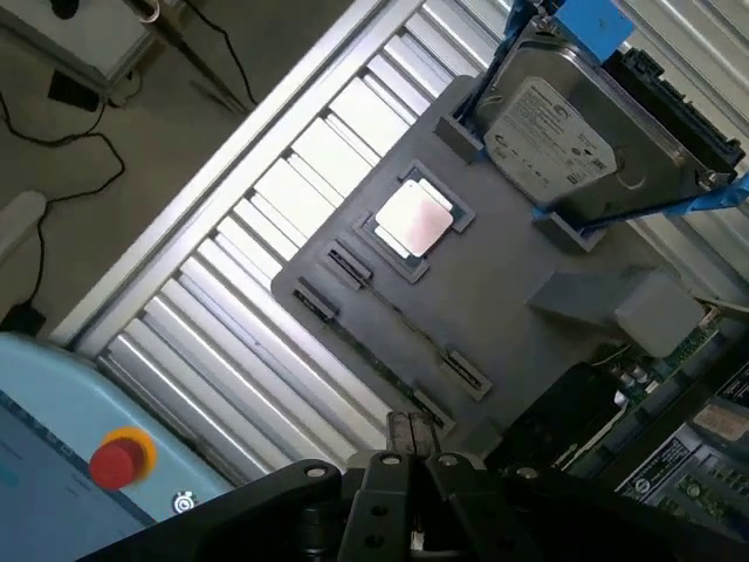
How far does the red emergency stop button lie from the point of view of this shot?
Looks like 11.1 inches.

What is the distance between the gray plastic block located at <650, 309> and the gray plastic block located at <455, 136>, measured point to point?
The distance is about 6.4 inches.

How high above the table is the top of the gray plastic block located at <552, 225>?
Its top is 1.9 inches up.

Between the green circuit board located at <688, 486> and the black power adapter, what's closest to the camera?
The closer one is the green circuit board.

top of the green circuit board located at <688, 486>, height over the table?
Its top is 3.0 inches up.

